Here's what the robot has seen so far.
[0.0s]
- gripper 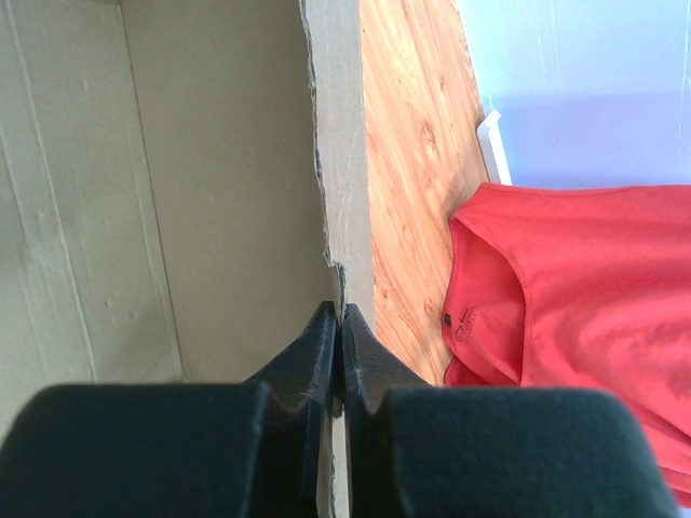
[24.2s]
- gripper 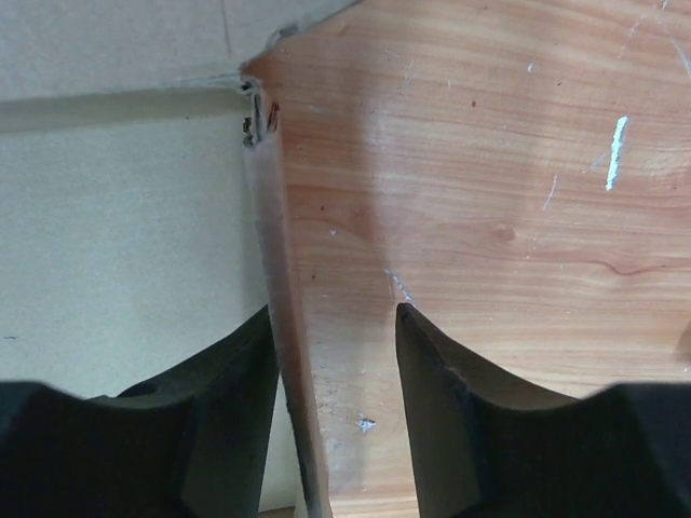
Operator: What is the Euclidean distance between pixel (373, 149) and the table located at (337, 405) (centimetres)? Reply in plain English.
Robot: Roughly 10.7cm in a straight line.
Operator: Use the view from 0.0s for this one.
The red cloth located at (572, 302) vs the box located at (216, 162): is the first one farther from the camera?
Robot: Yep
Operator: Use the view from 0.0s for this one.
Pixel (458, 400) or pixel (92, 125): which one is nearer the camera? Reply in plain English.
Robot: Pixel (458, 400).
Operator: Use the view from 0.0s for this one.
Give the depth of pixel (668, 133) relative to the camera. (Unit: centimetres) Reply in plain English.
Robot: It's about 53.8cm away.
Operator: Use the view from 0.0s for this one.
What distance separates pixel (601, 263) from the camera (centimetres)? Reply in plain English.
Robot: Somewhere near 45.9cm.
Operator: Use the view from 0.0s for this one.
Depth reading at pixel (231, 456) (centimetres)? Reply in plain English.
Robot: 3.1cm, roughly.
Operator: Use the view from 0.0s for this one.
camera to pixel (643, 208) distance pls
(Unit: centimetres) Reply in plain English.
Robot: 42.8cm.
